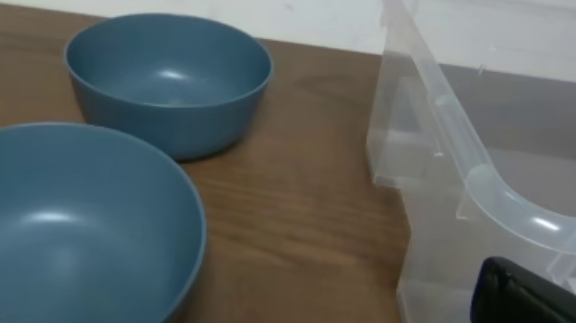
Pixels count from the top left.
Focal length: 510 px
How big is the gap between the gripper tips and the container near (542, 100)?
Options: 27.9 cm | 42.3 cm
-> 42.3 cm
